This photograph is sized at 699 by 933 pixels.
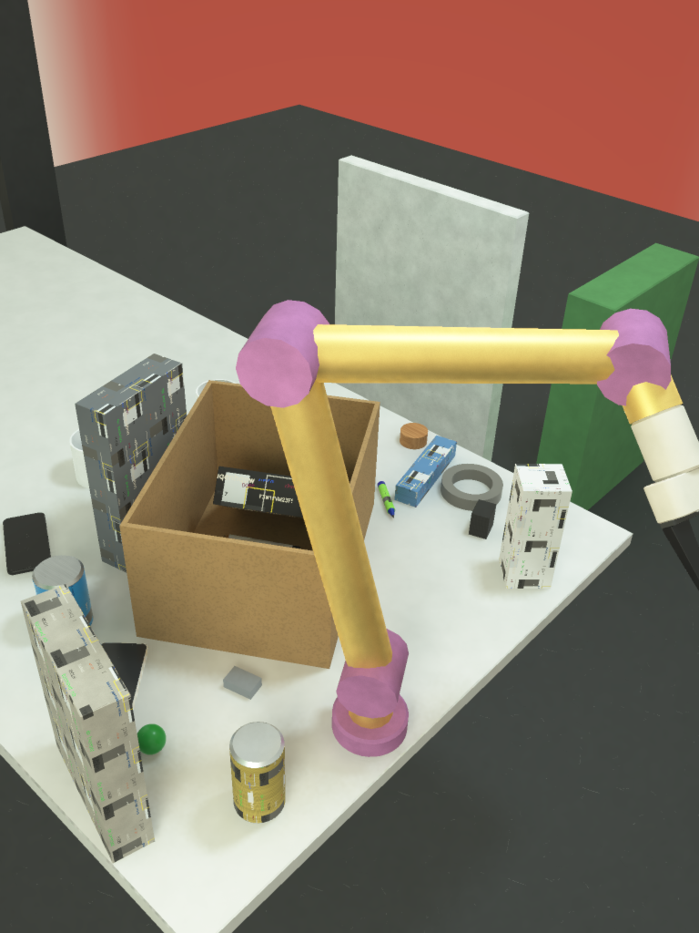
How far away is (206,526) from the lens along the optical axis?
1.598 metres

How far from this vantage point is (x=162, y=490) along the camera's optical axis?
139.2 centimetres

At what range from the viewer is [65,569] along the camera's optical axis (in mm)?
1344

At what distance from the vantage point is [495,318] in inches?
107.14

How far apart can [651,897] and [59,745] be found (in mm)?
1461

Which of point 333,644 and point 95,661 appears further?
point 333,644

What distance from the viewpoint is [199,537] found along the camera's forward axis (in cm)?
124.5

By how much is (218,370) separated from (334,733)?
1.014 meters

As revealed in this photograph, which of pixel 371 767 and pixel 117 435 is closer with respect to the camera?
pixel 371 767

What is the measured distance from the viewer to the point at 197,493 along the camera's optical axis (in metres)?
1.577

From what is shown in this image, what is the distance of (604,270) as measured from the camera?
186.89 inches

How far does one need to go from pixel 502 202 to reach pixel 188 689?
4740mm

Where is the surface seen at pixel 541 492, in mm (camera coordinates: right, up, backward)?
(291, -39, -1382)

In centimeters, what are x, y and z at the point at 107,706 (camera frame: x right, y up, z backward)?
(-25.1, -24.9, -94.9)

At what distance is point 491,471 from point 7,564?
871 millimetres

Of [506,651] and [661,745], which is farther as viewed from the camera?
[661,745]

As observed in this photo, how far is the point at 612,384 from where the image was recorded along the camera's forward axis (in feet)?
3.345
